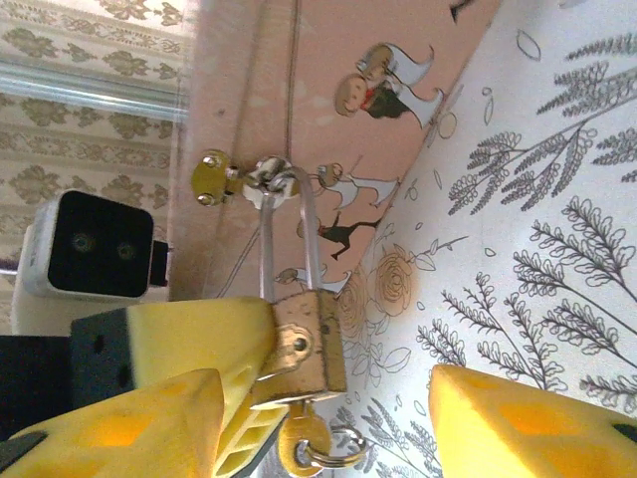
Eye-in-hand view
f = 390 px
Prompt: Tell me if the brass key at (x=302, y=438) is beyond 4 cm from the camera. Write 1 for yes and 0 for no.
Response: 1

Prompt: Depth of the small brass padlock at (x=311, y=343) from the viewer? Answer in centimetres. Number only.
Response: 9.4

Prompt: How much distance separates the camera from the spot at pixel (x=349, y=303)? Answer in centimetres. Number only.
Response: 19.6

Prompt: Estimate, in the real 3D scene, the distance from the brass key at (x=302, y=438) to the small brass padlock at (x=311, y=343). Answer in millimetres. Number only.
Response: 26

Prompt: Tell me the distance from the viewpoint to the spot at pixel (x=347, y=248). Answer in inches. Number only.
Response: 7.2

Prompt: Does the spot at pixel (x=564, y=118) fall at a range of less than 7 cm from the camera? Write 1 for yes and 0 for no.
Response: 0

